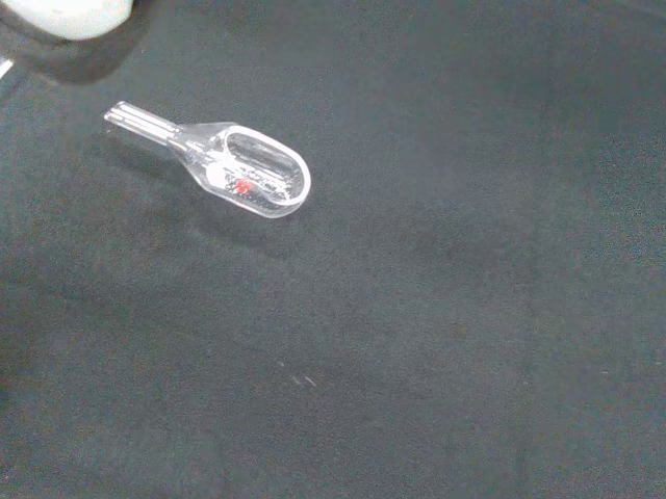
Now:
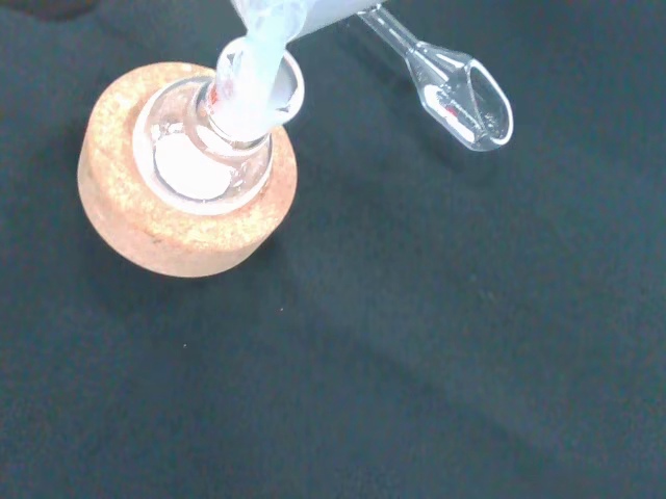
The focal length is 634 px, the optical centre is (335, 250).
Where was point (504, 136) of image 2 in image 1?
[300, 192]
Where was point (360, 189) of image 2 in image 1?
[123, 302]
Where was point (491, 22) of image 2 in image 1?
[297, 73]
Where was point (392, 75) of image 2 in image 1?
[166, 165]
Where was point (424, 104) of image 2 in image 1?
[203, 185]
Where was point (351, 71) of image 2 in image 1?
[111, 176]
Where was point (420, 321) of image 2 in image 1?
[207, 437]
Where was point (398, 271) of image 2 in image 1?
[175, 384]
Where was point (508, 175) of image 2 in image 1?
[327, 231]
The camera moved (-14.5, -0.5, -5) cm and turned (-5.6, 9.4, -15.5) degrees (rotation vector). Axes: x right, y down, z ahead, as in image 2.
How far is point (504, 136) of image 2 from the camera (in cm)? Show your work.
Match in image 1: (300, 192)
Lens distortion: small
With the camera's turn undone = (300, 192) rotated by (5.6, -9.4, 15.5) degrees = (220, 106)
Parallax in x = 220 - 504 = -284 px
Pixels from centre = 220 - 335 = -115 px
Depth = (focal length * move right - pixels from centre * move ahead) / parallax = (634 * (-14.5) - (-115) * (-5)) / (-284) = (-9193 - 575) / (-284) = -9768 / (-284) = 34.4 cm
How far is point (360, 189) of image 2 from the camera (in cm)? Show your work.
Match in image 1: (123, 302)
Lens distortion: small
With the camera's turn undone = (123, 302) rotated by (5.6, -9.4, 15.5) degrees = (2, 164)
Parallax in x = 2 - 360 = -358 px
Pixels from centre = 2 - 335 = -333 px
Depth = (focal length * move right - pixels from centre * move ahead) / parallax = (634 * (-14.5) - (-333) * (-5)) / (-358) = (-9193 - 1665) / (-358) = -10858 / (-358) = 30.3 cm
